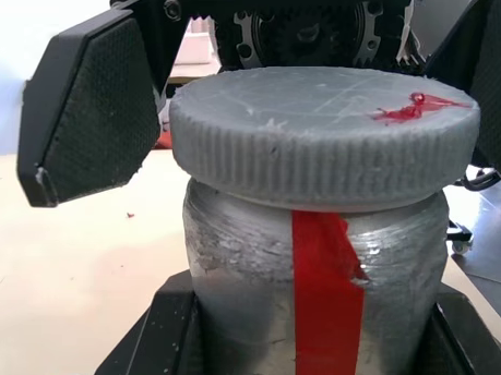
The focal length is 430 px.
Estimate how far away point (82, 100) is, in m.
0.067
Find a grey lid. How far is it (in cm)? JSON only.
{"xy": [288, 136], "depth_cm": 5.4}
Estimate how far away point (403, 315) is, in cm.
6.5
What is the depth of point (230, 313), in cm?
6.8
